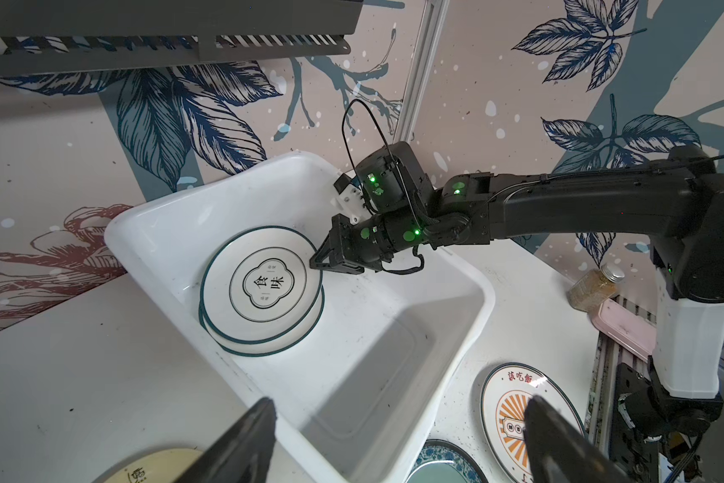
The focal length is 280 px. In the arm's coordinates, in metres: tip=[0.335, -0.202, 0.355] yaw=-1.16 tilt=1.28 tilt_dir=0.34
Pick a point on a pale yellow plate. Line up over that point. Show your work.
Pale yellow plate: pixel (146, 476)
Spot straight below the gripper: below the image
Offset right in the image ≈ -0.200 m
Offset up in the image ≈ 0.032 m
Image right, in the arm's axes = (cos(yaw), sin(yaw)) = (cos(-1.16), sin(-1.16)) = (0.399, -0.917)
Image up, in the arm's axes = (-sin(yaw), cos(yaw)) = (0.917, 0.399)
Move = offset right × image right + offset up × image up = -0.200 × (0.399, -0.917) + 0.032 × (0.917, 0.399) = (-0.050, 0.196) m
New position = tip + move = (0.335, -0.202) + (-0.050, 0.196) = (0.285, -0.006) m
Distance to move = √((-0.050)² + 0.196²) = 0.202 m
Lined up before moving (within 0.02 m)? 0.202 ≥ 0.02, so no
